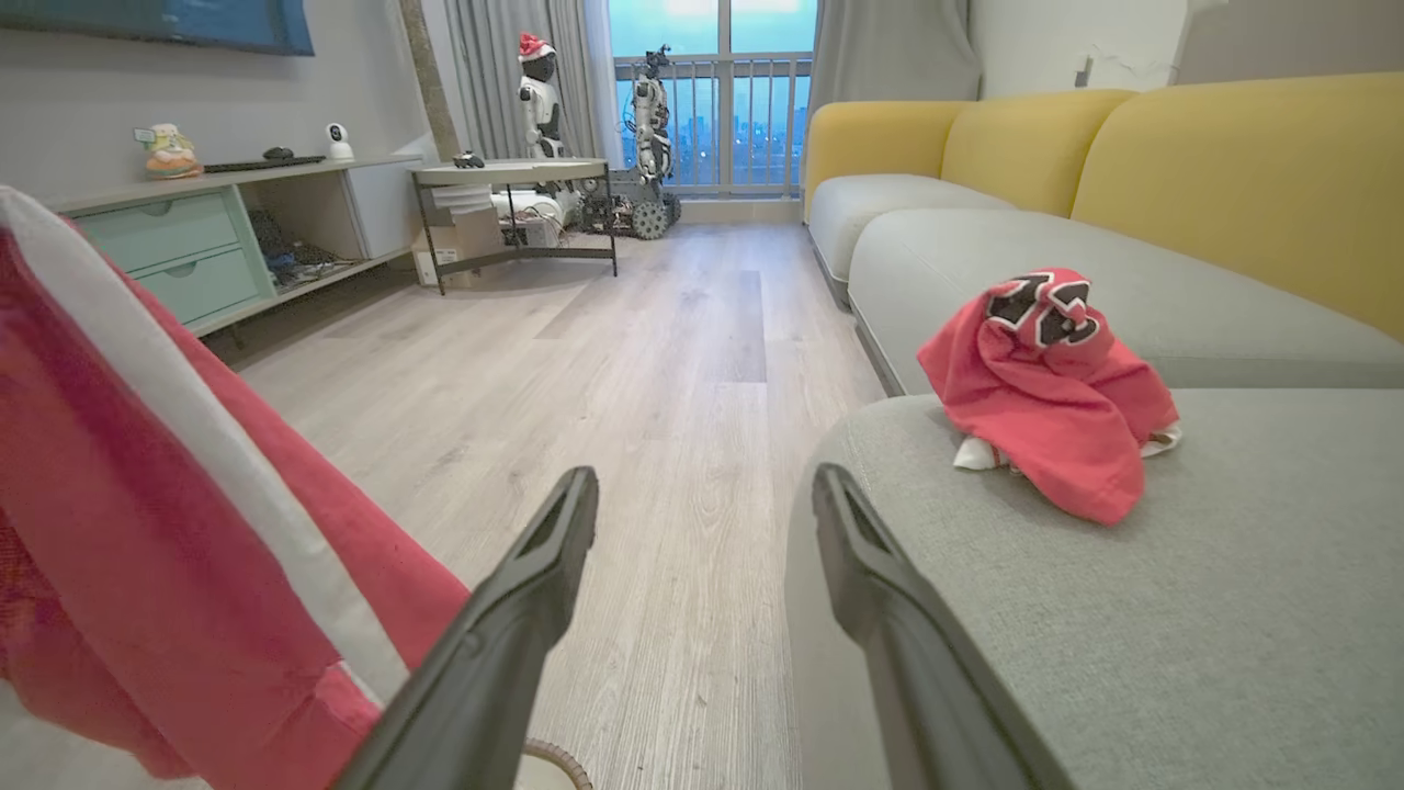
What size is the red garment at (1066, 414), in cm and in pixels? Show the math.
Real size: about 16.4 cm
Opposite edges: (979, 296), (1133, 505)
Size in the image = sqrt((1133 - 979)^2 + (505 - 296)^2) = 260 px
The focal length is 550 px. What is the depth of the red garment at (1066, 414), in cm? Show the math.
Distance = focal length * real size / size in the image = 550 * 16.4 / 260 = 34.7 cm
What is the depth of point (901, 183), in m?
2.139
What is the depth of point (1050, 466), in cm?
34.6
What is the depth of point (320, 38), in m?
2.224
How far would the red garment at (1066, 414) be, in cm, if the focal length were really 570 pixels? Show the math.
Distance = focal length * real size / size in the image = 570 * 16.4 / 260 = 36.0 cm
